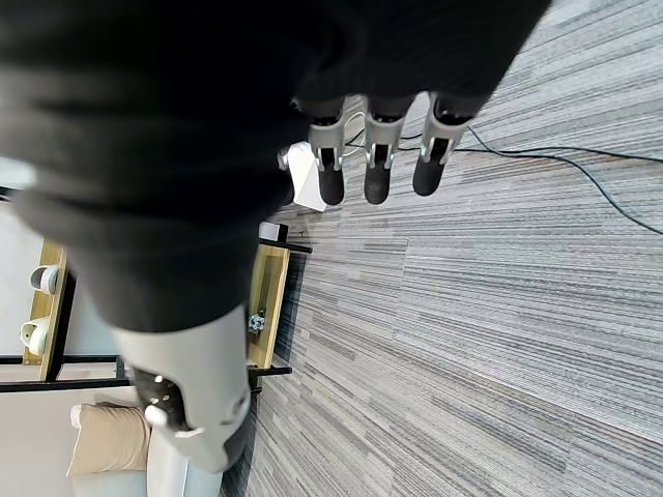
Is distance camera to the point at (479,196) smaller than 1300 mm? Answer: yes
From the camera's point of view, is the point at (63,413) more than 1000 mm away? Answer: yes
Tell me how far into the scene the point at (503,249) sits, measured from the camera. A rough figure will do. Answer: about 709 mm
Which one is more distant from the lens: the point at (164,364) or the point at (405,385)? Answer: the point at (405,385)
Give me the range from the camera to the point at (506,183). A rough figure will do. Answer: about 727 mm
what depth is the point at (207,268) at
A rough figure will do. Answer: about 53 mm
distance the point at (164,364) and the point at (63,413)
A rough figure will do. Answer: about 2224 mm
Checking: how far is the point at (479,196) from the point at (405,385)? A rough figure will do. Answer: about 521 mm
